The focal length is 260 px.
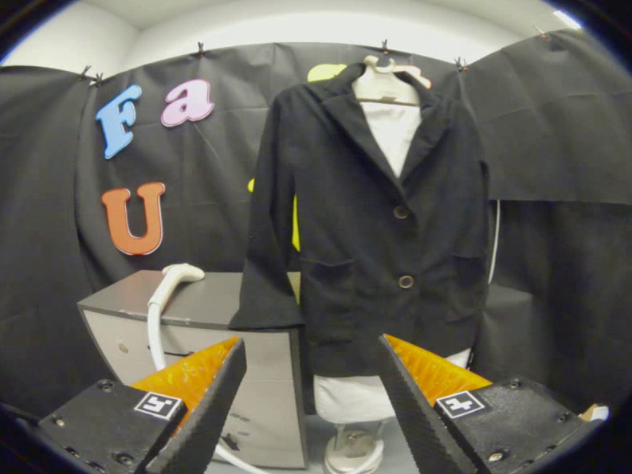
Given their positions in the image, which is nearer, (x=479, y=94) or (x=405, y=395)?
(x=405, y=395)

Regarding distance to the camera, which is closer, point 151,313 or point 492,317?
point 151,313

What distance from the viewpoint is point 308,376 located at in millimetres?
428

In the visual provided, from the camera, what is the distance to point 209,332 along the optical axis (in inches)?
15.08

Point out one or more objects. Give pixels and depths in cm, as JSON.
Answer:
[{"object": "dark jacket", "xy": [370, 222], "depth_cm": 38.5}, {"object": "dress form", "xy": [355, 397], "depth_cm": 37.3}, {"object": "white shirt", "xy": [393, 131], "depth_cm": 40.4}, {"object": "grey cabinet", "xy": [196, 325], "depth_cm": 38.2}]

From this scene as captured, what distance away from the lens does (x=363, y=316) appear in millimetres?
379

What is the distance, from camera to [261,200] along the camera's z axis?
0.421 metres

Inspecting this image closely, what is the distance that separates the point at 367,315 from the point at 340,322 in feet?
0.144

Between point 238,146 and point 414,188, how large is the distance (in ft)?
2.024

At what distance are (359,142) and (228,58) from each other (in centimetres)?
80.9

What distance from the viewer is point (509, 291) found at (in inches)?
31.18

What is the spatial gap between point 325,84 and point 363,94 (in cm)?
7.4

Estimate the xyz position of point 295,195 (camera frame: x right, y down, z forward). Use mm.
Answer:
(-33, -75, 403)

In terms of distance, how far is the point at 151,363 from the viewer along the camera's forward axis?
386mm

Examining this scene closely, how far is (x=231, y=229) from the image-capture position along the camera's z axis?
0.817 meters

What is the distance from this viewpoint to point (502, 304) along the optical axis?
80.7 cm

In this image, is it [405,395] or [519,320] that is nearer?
[405,395]

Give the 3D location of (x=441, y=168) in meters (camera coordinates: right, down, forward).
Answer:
(0.223, -0.140, 0.401)
